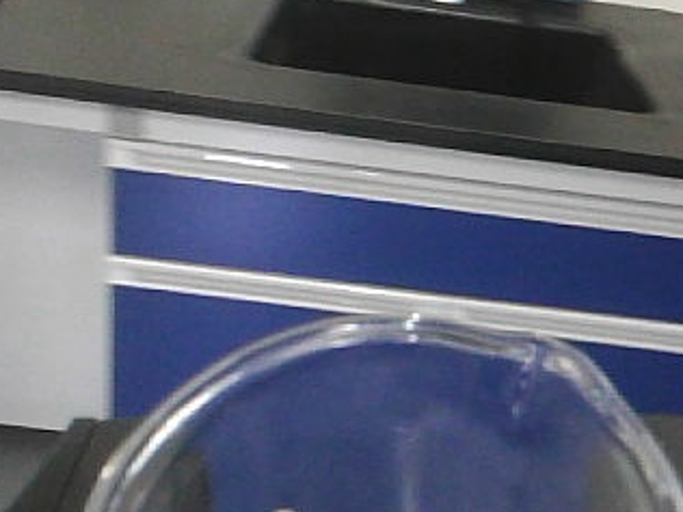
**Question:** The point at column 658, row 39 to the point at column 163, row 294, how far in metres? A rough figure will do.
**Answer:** approx. 0.8m

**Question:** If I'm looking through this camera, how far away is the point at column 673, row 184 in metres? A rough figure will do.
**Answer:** approx. 1.1m

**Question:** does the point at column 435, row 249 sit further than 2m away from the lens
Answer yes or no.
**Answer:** no

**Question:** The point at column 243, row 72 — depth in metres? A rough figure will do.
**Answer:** approx. 1.2m

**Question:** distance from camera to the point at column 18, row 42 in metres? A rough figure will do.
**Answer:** approx. 1.2m

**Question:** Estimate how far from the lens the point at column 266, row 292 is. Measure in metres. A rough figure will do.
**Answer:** approx. 1.2m

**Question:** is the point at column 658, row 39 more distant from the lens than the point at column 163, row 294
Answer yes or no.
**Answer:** yes

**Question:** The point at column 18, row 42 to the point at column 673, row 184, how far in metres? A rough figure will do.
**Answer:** approx. 0.7m

